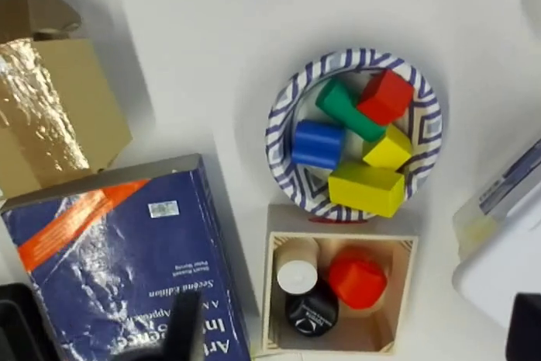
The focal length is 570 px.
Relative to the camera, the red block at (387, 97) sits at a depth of 46.2 cm.
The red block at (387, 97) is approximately 4.1 cm in width.
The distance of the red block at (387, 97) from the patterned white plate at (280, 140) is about 9.7 cm.
